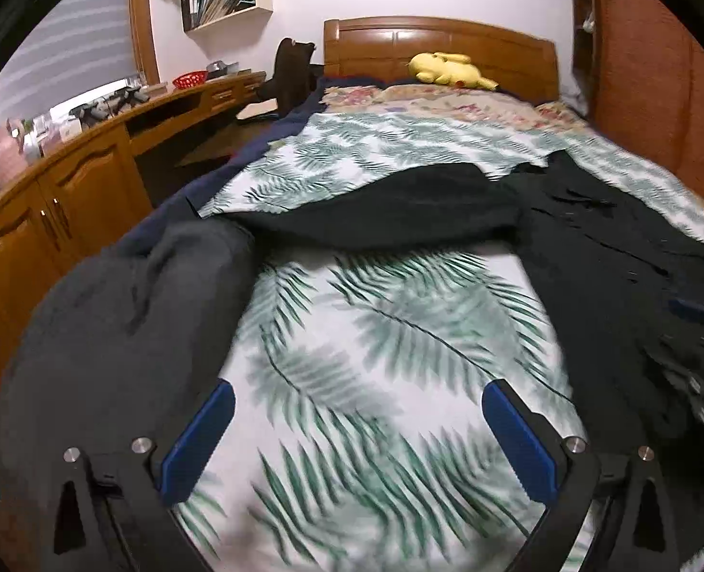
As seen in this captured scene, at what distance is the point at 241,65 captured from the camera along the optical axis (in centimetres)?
149.2

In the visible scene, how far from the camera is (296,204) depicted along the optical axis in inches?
15.49

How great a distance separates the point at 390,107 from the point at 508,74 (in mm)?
991

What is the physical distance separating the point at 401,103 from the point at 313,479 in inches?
51.67

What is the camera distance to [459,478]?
0.129 meters

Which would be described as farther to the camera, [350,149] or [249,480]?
[350,149]

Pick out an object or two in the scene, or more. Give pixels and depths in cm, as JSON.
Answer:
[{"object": "grey garment", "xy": [122, 304], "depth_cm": 19.4}, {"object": "bed", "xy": [387, 313], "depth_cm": 23.5}]

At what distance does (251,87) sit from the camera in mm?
1422

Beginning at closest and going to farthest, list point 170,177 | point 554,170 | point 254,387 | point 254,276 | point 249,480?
point 249,480 < point 254,387 < point 254,276 < point 554,170 < point 170,177

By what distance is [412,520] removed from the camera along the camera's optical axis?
0.362ft

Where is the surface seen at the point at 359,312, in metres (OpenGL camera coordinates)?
(0.006, -0.021, -0.238)

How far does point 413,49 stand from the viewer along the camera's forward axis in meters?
1.264

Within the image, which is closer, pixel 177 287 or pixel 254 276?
pixel 177 287

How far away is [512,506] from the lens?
0.354 ft

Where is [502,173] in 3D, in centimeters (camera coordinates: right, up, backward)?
(27.3, 20.8, -46.3)

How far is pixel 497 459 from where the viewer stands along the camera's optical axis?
0.135 metres

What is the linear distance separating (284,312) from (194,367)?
0.089m

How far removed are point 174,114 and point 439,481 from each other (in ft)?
4.747
